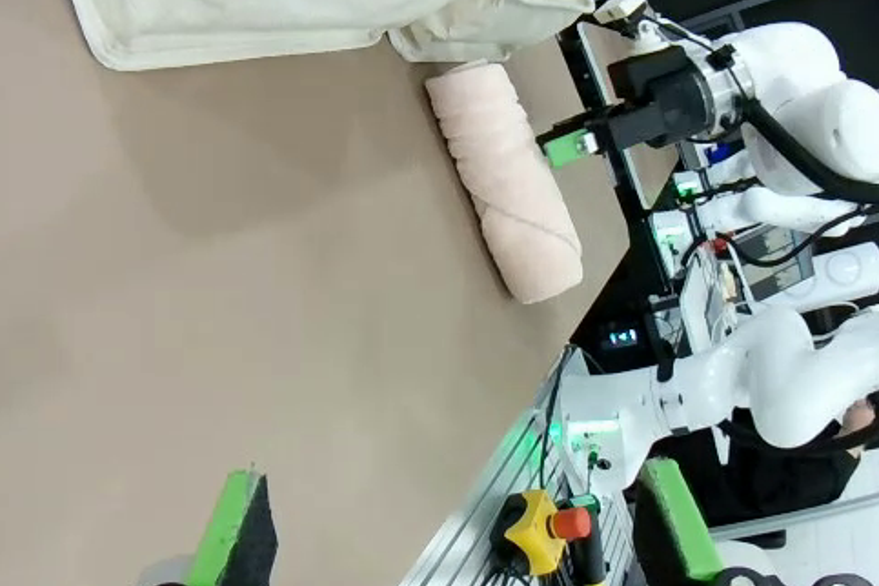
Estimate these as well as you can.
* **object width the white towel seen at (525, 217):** 7.1 centimetres
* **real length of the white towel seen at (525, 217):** 21.1 centimetres
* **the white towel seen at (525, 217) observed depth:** 55.0 centimetres
